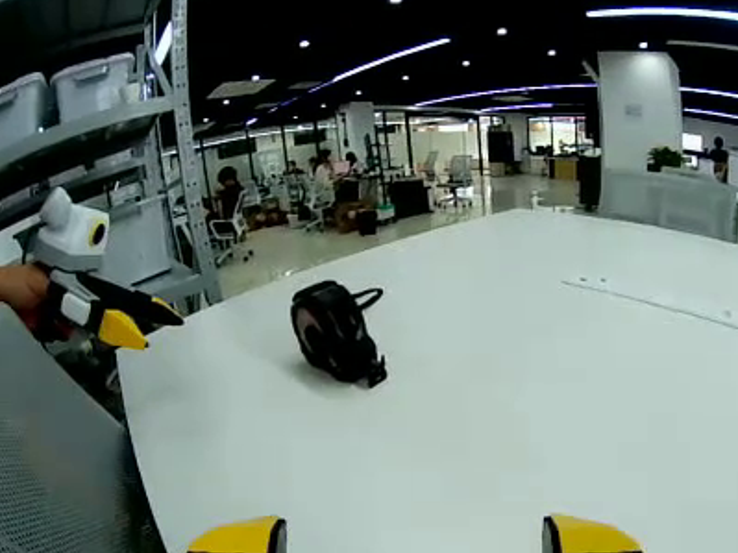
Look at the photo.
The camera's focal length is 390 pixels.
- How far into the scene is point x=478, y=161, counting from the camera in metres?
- 5.54m
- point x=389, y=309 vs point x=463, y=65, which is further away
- point x=463, y=65
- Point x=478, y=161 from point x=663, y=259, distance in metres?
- 5.34m
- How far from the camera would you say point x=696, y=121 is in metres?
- 4.48m
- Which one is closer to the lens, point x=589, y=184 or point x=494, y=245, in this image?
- point x=494, y=245
